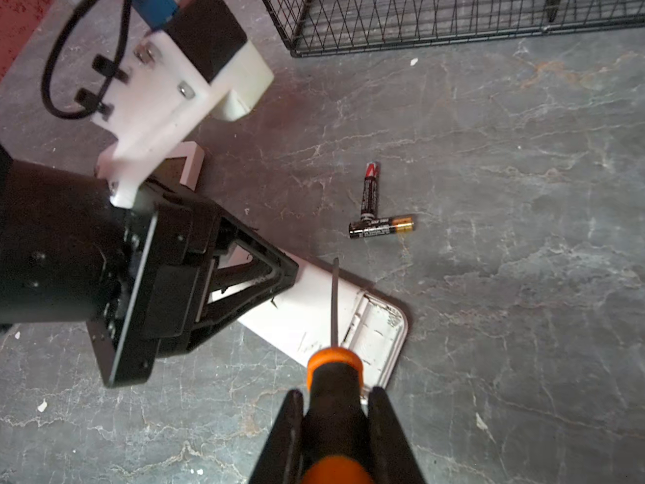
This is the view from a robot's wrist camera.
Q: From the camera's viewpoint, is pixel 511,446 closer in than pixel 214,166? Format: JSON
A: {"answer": true}
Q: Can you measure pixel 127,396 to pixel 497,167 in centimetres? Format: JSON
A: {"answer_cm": 30.5}
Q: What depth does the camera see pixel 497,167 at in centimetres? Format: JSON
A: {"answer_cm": 21.7}
